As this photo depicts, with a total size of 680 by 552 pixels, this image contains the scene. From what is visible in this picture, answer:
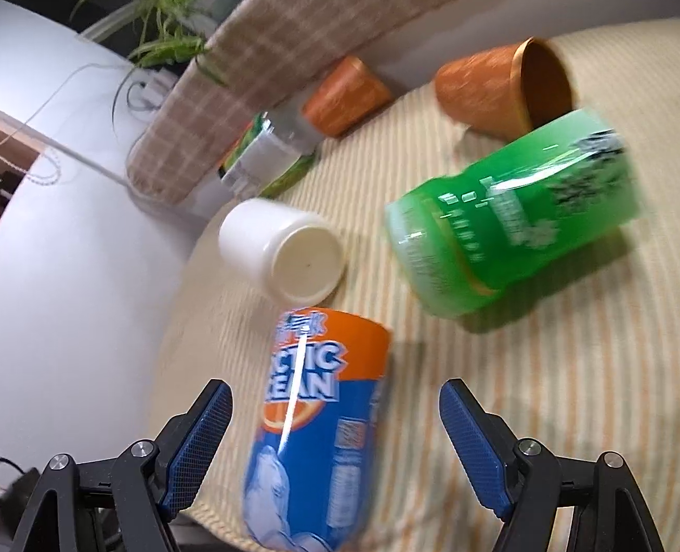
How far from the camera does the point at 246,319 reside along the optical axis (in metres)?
0.307

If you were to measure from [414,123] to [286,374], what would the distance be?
239 mm

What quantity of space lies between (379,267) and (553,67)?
0.184m

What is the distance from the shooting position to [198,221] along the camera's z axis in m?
0.605

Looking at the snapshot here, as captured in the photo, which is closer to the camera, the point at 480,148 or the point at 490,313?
the point at 490,313

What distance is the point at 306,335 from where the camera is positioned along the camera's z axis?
0.145m

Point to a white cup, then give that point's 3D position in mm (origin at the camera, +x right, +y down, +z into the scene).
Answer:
(285, 248), at (-34, -17, 196)

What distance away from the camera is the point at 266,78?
1.066 ft

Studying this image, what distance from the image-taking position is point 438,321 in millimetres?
170

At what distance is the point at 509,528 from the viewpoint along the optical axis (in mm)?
43

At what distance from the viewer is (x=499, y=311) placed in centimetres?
14.8

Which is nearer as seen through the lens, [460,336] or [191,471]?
[191,471]

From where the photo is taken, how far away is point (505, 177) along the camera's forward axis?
110 millimetres

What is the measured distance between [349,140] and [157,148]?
12.85 inches

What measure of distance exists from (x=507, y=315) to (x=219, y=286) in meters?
0.335

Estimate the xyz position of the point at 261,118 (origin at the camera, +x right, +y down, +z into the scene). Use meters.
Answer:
(-0.084, -0.173, 0.311)

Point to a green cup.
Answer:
(514, 212)

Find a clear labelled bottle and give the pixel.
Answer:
(270, 155)

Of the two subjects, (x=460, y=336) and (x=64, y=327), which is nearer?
(x=460, y=336)

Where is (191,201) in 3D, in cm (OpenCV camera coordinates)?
(-28.0, -14.4, 55.1)
